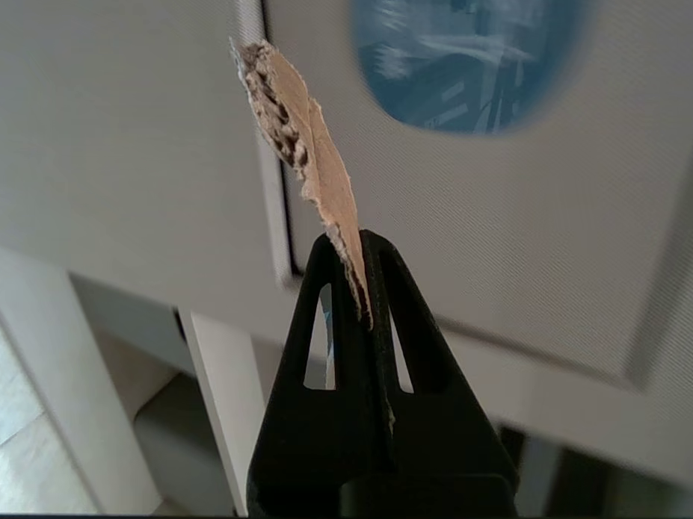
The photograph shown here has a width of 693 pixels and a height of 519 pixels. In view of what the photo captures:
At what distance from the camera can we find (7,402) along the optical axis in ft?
2.31

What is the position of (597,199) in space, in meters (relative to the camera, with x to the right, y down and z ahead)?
(0.095, -0.023, 0.192)

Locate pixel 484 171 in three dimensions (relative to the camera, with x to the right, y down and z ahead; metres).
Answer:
(0.057, -0.037, 0.210)

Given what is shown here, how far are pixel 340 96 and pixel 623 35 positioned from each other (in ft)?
0.36

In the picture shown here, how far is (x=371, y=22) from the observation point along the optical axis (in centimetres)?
20.0

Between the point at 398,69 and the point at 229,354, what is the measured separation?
1.144 ft

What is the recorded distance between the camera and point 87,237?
379mm

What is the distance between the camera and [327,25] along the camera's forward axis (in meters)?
0.21

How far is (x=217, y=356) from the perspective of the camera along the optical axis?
0.46m

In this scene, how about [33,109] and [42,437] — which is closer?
[33,109]

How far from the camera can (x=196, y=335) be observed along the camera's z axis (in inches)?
16.77

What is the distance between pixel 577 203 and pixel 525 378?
99 mm

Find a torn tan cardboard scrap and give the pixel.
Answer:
(311,148)

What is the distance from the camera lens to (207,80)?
24.3 cm

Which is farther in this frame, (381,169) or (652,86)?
(381,169)

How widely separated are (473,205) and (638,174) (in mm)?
63

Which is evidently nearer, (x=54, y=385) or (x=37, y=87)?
(x=37, y=87)

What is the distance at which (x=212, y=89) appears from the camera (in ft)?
0.80
